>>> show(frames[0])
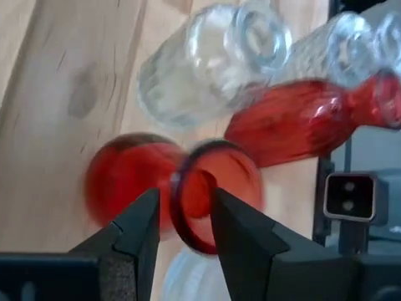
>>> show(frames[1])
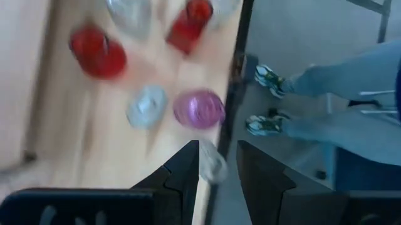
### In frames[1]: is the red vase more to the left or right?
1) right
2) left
2

